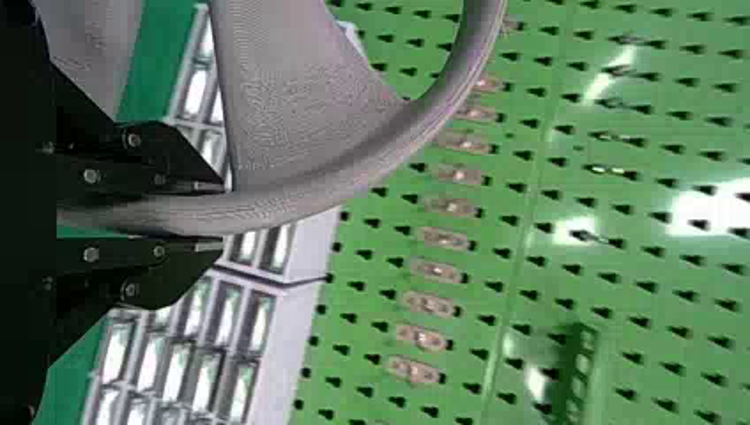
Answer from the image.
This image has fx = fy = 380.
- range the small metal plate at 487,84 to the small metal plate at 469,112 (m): 0.052
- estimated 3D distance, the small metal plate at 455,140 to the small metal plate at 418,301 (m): 0.251
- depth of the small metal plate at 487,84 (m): 0.589
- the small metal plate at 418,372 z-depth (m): 0.560
